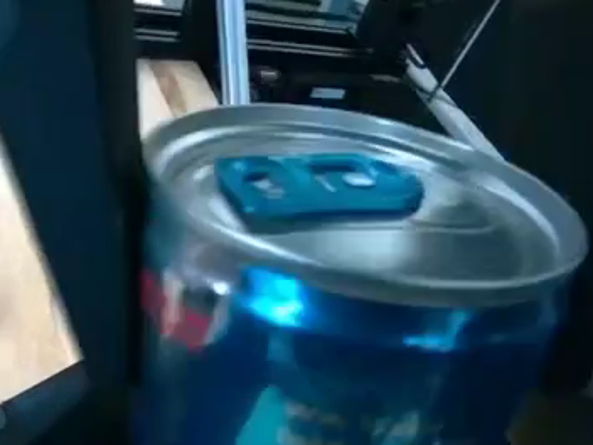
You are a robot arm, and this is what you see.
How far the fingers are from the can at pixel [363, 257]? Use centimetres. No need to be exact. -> Approximately 6 cm.
